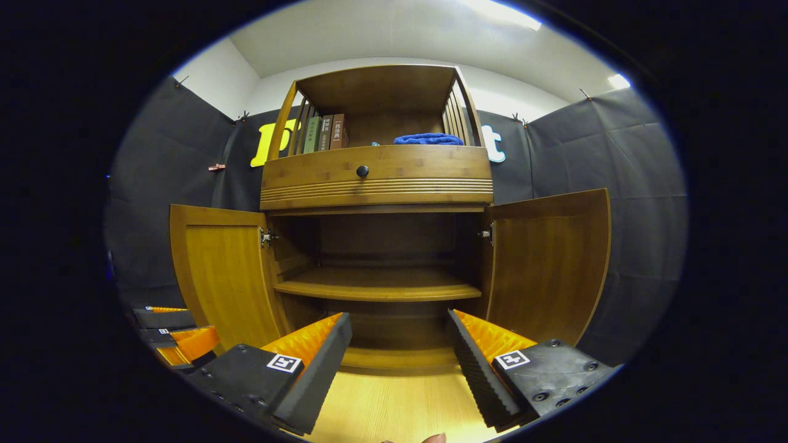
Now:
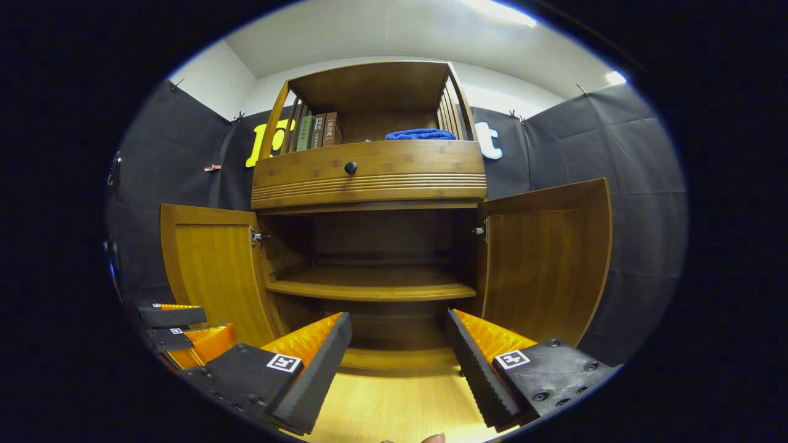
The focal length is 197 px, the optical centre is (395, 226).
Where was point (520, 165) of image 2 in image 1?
[522, 169]
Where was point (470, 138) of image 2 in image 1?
[477, 143]
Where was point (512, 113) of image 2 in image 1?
[515, 116]
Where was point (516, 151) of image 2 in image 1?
[519, 155]
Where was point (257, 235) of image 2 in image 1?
[266, 236]
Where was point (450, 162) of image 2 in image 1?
[459, 168]
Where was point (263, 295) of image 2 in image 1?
[271, 295]
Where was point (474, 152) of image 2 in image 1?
[482, 158]
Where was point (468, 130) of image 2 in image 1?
[475, 135]
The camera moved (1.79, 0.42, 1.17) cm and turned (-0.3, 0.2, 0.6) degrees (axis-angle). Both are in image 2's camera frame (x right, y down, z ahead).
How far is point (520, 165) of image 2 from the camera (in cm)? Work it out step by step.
Same point in image 1: (522, 169)
Lens distortion: too large to triangulate
Estimated depth: about 92.9 cm
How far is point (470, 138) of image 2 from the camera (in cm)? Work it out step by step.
Same point in image 1: (477, 143)
Lens distortion: too large to triangulate
Estimated depth: about 40.8 cm
